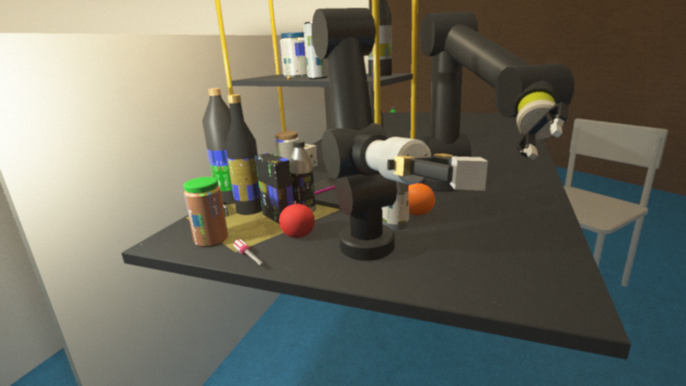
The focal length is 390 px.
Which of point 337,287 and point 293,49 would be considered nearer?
point 337,287

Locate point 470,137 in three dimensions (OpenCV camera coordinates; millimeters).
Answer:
(553, -241, 1693)

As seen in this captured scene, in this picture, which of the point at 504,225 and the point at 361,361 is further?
the point at 361,361

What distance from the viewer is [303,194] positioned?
3.221 feet

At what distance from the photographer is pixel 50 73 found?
0.974m

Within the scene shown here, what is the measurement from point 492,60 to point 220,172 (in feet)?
2.406

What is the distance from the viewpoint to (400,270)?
2.403 feet

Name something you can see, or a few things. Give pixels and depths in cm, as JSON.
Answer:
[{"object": "jar", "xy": [293, 54], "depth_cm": 107.0}, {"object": "cube", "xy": [469, 173], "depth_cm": 46.1}, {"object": "bottle", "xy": [242, 161], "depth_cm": 96.5}]

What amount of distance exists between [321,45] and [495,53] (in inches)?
16.23

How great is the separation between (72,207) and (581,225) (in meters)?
2.010

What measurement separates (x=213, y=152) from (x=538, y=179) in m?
0.937

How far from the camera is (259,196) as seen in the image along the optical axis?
1020 mm

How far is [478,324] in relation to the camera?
0.606m

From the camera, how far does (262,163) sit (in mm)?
932

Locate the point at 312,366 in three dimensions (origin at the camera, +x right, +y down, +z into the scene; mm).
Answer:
(-131, 750, 1686)

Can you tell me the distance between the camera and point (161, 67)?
1292 mm

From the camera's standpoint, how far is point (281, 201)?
0.922 m
